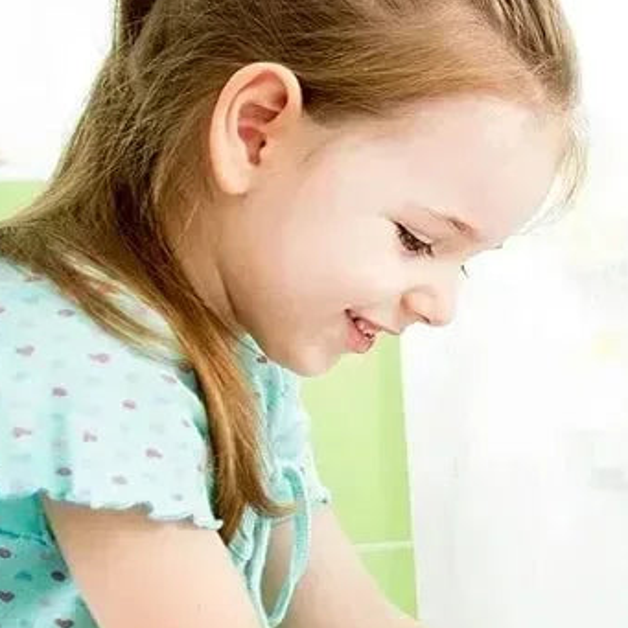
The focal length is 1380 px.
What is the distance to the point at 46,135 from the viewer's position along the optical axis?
1.24 m

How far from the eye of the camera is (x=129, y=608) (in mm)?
552

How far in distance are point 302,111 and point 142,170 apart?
0.11 m

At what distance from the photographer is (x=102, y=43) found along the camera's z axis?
4.06 feet

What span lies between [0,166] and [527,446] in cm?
51

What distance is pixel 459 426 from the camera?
1193mm

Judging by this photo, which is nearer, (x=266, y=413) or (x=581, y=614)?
(x=266, y=413)

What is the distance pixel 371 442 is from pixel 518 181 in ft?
1.97

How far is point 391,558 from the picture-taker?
1.21 metres

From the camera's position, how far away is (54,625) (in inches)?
24.4

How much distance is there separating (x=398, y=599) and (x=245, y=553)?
1.72 ft

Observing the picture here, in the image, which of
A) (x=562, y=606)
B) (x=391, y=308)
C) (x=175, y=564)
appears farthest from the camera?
(x=562, y=606)

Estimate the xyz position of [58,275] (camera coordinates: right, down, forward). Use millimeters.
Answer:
(-111, -16, 623)

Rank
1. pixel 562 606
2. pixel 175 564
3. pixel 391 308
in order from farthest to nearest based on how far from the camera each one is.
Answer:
1. pixel 562 606
2. pixel 391 308
3. pixel 175 564

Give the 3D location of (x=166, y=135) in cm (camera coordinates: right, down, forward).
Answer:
(-7, -9, 71)

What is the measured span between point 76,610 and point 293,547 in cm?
20

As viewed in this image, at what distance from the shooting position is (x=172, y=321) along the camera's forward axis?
2.09 ft

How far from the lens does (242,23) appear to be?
2.26 ft

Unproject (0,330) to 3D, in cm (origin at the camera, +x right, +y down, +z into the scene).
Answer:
(-13, 1, 59)

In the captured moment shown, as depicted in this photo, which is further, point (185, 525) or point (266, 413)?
point (266, 413)

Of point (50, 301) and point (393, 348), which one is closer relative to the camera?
point (50, 301)

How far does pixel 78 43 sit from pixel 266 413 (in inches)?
22.8

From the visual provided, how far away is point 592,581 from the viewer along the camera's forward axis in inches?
46.2
